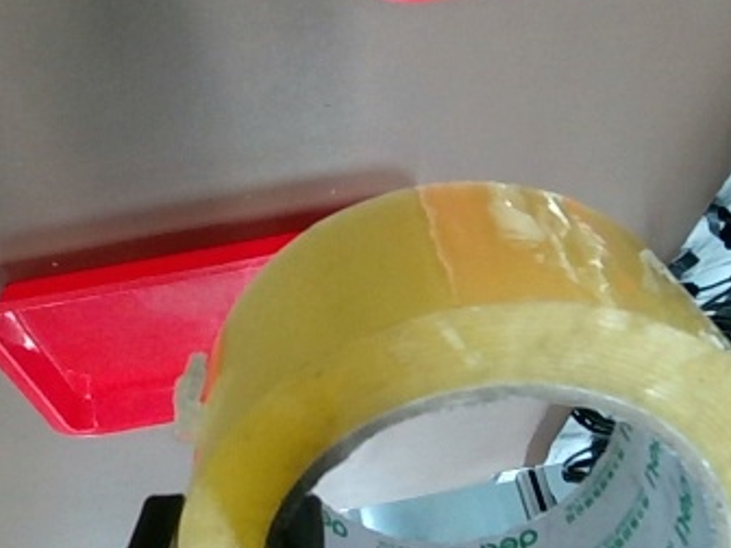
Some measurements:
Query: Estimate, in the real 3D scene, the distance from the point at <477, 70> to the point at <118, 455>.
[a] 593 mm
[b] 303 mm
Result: [a] 593 mm
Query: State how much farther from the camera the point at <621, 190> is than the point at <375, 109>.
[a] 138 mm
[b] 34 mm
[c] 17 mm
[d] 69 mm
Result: [a] 138 mm
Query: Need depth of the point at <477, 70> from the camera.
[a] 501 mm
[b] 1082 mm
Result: [a] 501 mm
